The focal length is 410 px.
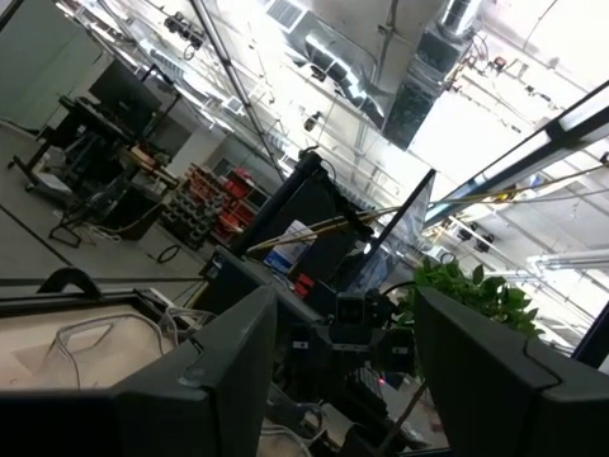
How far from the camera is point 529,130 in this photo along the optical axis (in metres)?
3.027

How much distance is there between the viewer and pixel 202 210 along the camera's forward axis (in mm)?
4044

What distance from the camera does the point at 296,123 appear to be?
448.6 cm

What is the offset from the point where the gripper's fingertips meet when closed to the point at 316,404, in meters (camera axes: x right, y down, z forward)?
(0.008, 0.265, 0.552)

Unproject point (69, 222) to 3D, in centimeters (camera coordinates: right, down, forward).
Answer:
(-171.0, -4.1, 298.1)

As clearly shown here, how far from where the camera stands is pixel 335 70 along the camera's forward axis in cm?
351.5

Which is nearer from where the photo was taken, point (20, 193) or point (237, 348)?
point (237, 348)

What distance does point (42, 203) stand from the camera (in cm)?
297.9

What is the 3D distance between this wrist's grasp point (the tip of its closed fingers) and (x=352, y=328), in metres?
0.482

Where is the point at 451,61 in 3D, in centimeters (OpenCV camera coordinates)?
(88.5, -100.8, 247.3)

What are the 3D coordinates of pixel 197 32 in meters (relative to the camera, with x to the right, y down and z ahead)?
(-1.132, -2.069, 4.346)

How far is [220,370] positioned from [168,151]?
4608 millimetres

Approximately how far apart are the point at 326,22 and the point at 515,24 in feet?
4.801

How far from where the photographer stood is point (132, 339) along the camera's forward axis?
1.704 ft

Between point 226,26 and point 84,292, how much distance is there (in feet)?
14.488

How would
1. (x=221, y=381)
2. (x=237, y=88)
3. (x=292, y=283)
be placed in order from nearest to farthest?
(x=221, y=381) < (x=292, y=283) < (x=237, y=88)

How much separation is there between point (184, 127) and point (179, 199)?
2.842ft

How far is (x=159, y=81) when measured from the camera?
433.7 cm

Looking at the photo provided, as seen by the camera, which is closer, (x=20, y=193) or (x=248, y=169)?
(x=20, y=193)

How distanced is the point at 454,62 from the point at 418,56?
24.9 cm

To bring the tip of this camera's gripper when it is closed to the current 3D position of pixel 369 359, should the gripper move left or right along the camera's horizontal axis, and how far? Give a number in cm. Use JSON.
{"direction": "right", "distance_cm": 7.8}

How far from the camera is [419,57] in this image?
8.533ft

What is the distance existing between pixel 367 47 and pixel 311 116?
1289 millimetres

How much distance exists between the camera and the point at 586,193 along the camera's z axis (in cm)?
330.0

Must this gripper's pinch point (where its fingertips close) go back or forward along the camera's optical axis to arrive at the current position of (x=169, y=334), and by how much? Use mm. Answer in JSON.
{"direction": "forward", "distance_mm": 484}

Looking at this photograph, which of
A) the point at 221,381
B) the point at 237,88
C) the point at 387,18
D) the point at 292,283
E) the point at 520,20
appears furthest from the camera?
the point at 237,88

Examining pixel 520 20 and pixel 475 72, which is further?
pixel 475 72
